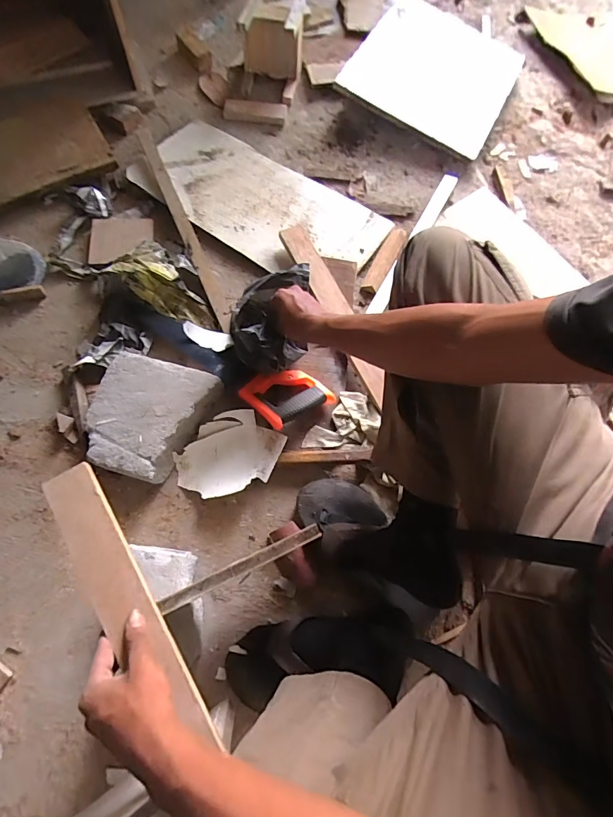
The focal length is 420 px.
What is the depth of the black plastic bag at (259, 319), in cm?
69.6
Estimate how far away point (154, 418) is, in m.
0.690
